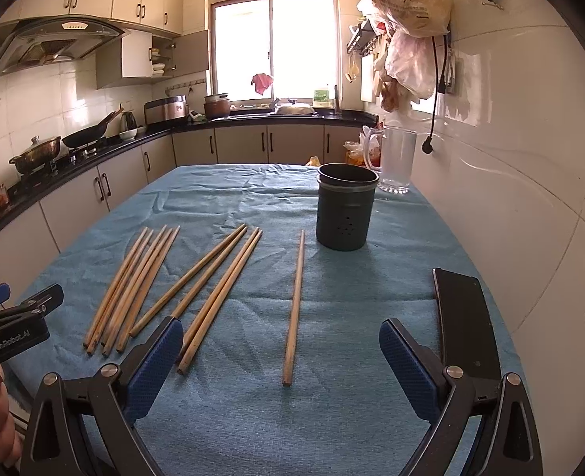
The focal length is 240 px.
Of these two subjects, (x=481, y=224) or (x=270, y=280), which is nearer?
(x=270, y=280)

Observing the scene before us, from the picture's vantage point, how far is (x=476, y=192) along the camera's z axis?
0.439m

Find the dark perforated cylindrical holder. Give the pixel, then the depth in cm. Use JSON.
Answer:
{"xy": [346, 209], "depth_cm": 29.2}

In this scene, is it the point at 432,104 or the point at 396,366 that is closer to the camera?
the point at 396,366

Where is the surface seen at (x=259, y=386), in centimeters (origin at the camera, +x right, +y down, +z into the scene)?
(-2.5, 11.6, 16.3)

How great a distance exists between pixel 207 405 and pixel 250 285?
0.144 metres

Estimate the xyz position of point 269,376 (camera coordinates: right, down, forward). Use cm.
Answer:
(-1.7, 11.1, 17.2)

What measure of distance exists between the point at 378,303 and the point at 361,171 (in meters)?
0.183

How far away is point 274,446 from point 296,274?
0.621 ft

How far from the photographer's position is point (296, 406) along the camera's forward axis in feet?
0.490

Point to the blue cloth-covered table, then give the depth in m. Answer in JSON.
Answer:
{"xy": [246, 431], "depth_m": 0.130}

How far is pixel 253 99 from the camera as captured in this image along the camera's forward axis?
1914 millimetres

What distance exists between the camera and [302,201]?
0.458 metres

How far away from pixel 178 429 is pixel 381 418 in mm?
153

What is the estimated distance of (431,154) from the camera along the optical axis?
673mm

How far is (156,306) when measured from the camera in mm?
220

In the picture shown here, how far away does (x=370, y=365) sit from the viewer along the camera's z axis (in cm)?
18.1

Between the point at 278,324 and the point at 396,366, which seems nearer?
the point at 396,366

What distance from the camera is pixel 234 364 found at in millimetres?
180
